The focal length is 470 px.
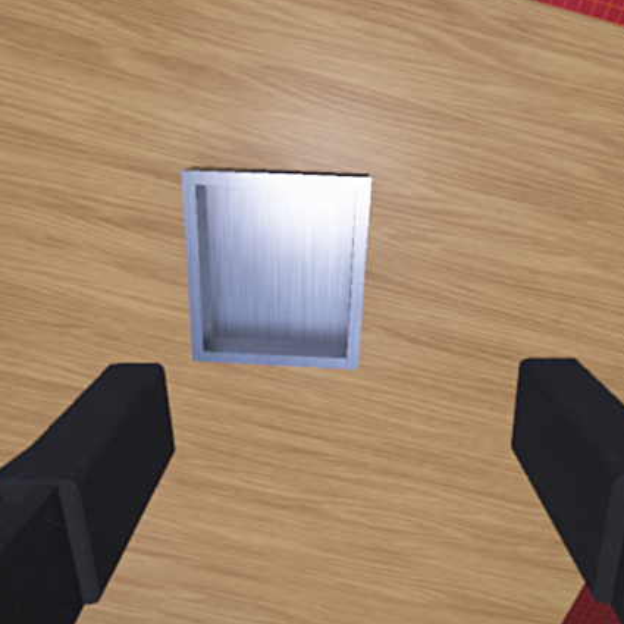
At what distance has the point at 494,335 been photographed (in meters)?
0.33

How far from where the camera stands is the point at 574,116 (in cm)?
27.2

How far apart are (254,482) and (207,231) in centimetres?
20.8

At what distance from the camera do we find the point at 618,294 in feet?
1.03

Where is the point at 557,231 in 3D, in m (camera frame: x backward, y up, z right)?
(-0.300, 0.053, 0.160)

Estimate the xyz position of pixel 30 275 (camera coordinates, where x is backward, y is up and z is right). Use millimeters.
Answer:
(-336, 26, -195)

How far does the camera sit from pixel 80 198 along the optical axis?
0.31 meters

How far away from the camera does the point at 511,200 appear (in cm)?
29.4

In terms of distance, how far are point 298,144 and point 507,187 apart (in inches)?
5.29

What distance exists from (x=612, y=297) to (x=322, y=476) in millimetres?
251

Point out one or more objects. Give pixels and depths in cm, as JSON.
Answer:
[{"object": "tray", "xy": [275, 265], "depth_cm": 31.8}]

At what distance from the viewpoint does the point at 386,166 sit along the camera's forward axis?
291 millimetres

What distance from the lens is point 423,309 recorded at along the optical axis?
0.33 meters

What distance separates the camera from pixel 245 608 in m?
0.45

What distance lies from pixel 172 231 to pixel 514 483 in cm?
32.1
